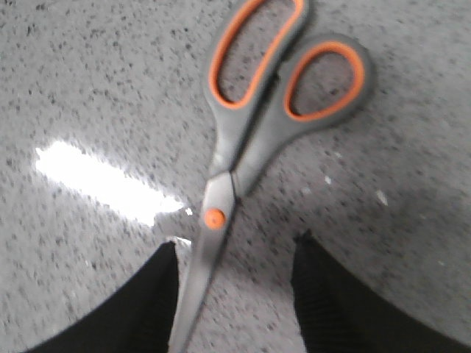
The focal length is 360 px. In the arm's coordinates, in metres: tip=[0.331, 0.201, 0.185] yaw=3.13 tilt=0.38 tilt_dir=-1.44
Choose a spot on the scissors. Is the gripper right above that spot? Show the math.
Scissors: pixel (251, 139)
Going straight down, the gripper lands at: (247, 231)
Gap right in the picture ≈ 0.004 m
Gap up in the picture ≈ 0.048 m
Picture right, in the arm's axes = (cos(yaw), sin(yaw)) = (cos(3.13), sin(3.13)) = (-1.000, 0.012)
Picture up, in the arm's axes = (-sin(yaw), cos(yaw)) = (-0.012, -1.000)
Move = gap right * picture right + gap up * picture up = 0.004 * (-1.000, 0.012) + 0.048 * (-0.012, -1.000) = (-0.005, -0.048) m
Goal = tip + move = (0.331, 0.201) + (-0.005, -0.048) = (0.326, 0.153) m
Distance to move = sqrt((-0.005)^2 + (-0.048)^2) = 0.048 m
Lined up (within 0.02 m)? 0.048 >= 0.02, so no
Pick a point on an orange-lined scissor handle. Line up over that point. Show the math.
Orange-lined scissor handle: pixel (215, 64)
Going straight down, the gripper lands at: (247, 231)
Gap right in the picture ≈ -0.012 m
Gap up in the picture ≈ 0.085 m
Picture right, in the arm's axes = (cos(yaw), sin(yaw)) = (cos(3.13), sin(3.13)) = (-1.000, 0.012)
Picture up, in the arm's axes = (-sin(yaw), cos(yaw)) = (-0.012, -1.000)
Move = gap right * picture right + gap up * picture up = -0.012 * (-1.000, 0.012) + 0.085 * (-0.012, -1.000) = (0.011, -0.085) m
Goal = tip + move = (0.331, 0.201) + (0.011, -0.085) = (0.342, 0.116) m
Distance to move = sqrt(0.011^2 + (-0.085)^2) = 0.086 m
Lined up before the move (within 0.02 m)? 0.086 >= 0.02, so no
